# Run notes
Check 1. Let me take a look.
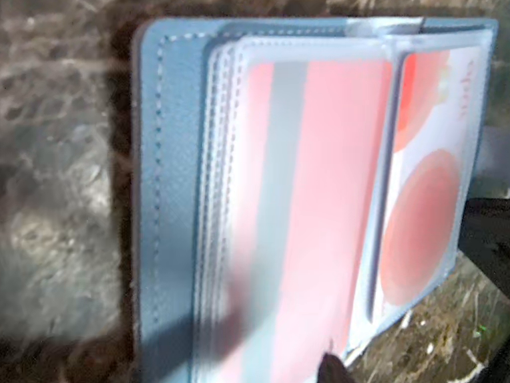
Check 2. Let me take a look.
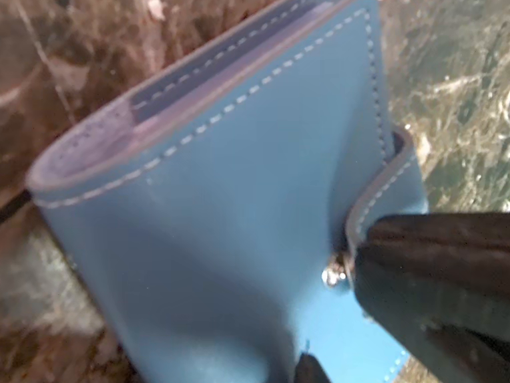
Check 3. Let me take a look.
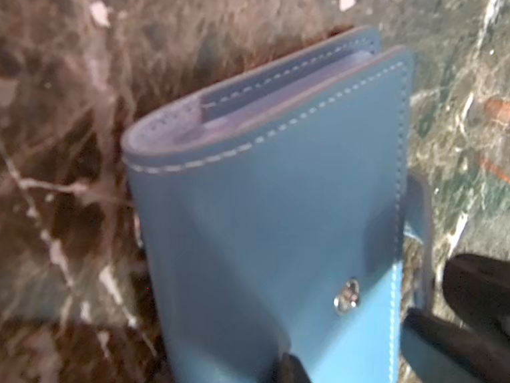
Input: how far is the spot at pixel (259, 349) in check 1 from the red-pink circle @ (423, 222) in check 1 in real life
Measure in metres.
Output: 0.080
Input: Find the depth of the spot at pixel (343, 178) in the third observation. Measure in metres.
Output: 0.097
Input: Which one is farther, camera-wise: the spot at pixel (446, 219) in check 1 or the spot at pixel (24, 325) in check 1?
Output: spot at pixel (446, 219) in check 1
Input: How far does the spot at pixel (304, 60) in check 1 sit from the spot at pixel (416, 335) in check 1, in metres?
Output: 0.159
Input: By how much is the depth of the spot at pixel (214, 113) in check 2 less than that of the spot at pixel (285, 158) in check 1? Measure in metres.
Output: 0.033
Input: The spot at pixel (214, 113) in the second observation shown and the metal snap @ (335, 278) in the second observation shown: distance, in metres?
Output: 0.050
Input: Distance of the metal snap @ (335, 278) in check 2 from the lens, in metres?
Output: 0.103
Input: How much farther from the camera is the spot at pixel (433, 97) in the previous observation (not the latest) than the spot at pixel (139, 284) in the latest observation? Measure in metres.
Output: 0.056
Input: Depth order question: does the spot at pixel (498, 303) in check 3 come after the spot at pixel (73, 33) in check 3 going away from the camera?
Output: Yes.
